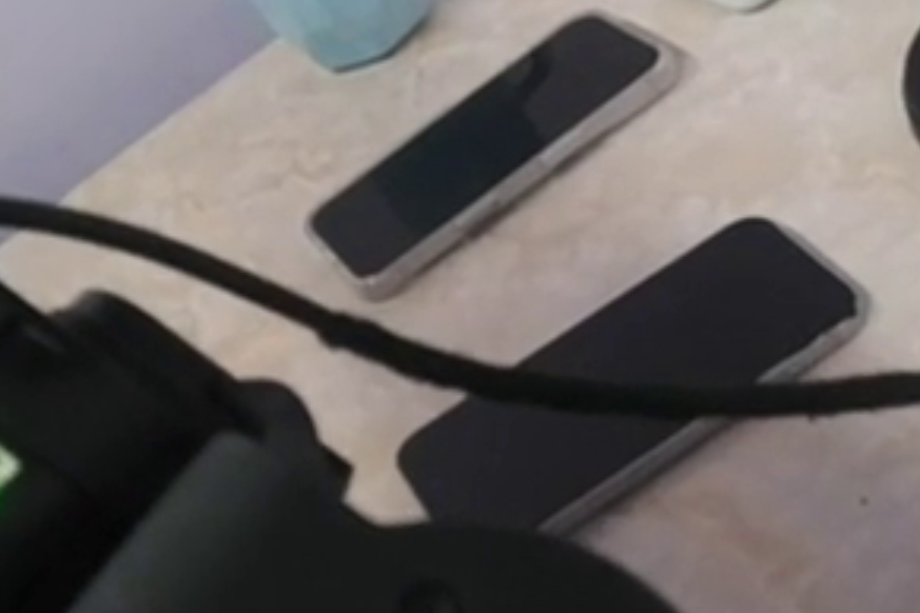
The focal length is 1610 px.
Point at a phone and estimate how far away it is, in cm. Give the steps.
Pixel: (595, 71)
Opposite edges: (340, 262), (647, 34)
Apparent size = sqrt((647 - 340)^2 + (262 - 34)^2) = 382 px
Actual size: about 14.9 cm
Distance from the camera = focal length * actual size / apparent size = 1610 * 14.9 / 382 = 62.8 cm
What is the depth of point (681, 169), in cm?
57.0
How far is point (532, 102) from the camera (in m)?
0.620
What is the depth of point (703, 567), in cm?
44.5
